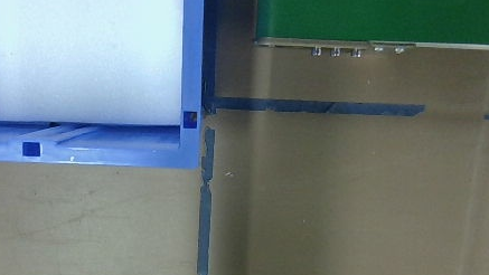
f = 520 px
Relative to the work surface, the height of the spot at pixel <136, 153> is 14 cm.
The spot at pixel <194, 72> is 13 cm above the work surface.
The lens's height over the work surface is 45 cm.
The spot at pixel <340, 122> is 0 cm above the work surface.
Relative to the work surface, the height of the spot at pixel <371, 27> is 7 cm.
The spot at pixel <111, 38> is 3 cm above the work surface.
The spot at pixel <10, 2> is 3 cm above the work surface.
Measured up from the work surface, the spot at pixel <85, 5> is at 3 cm.
